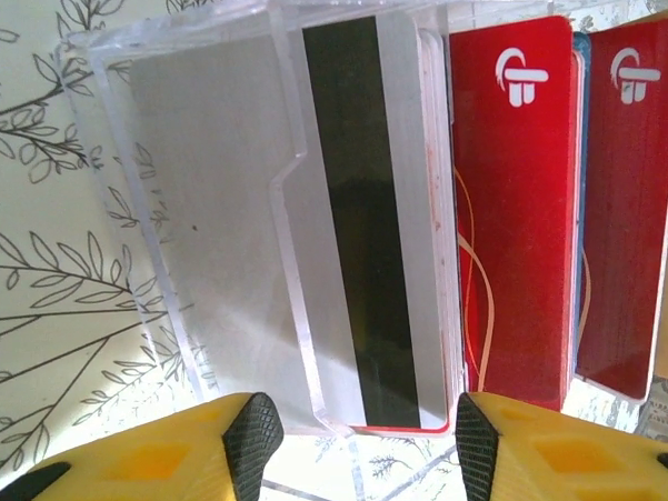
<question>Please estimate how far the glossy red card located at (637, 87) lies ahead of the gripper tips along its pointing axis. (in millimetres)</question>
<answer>24</answer>
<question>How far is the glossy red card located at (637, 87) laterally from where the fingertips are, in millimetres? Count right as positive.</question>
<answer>55</answer>
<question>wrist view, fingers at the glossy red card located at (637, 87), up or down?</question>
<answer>up</answer>
